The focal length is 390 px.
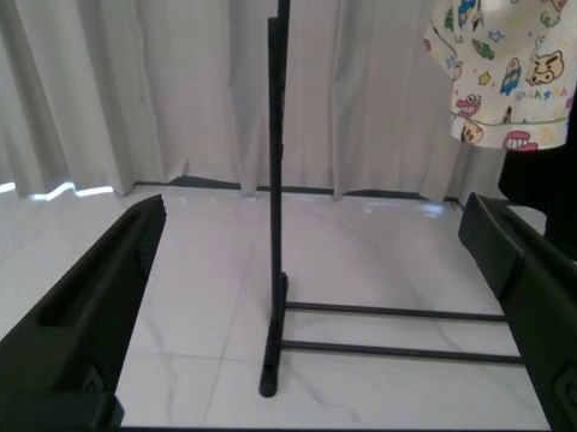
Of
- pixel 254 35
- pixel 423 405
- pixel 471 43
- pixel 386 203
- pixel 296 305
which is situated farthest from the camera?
pixel 386 203

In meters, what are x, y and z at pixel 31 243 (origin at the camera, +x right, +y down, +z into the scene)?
(-0.868, 0.092, 1.302)

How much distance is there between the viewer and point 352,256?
131.6 cm

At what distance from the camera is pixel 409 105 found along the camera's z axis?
4.861ft

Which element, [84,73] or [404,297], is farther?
[84,73]

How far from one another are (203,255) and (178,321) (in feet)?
0.96

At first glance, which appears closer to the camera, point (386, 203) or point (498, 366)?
point (498, 366)

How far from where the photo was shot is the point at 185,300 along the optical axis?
110.9 cm

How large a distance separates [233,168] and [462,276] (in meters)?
0.96

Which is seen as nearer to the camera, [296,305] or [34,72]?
[296,305]

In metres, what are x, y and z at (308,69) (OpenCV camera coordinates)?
(0.072, -0.534, 1.422)

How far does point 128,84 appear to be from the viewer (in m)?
1.49

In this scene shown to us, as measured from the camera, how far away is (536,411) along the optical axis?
85.2cm

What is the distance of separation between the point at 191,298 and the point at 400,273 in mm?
650

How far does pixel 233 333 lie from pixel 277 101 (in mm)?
612

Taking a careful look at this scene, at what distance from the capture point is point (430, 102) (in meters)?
1.46

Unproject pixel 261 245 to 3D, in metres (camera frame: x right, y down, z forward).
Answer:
(-0.092, 0.101, 1.343)

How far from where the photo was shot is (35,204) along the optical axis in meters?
1.51

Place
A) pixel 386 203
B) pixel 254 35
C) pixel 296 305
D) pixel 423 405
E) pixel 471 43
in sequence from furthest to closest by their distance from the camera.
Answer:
1. pixel 386 203
2. pixel 254 35
3. pixel 296 305
4. pixel 423 405
5. pixel 471 43

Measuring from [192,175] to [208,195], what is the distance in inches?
6.18

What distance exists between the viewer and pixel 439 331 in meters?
1.04

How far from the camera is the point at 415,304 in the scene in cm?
113.1

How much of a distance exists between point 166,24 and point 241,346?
1.12 m
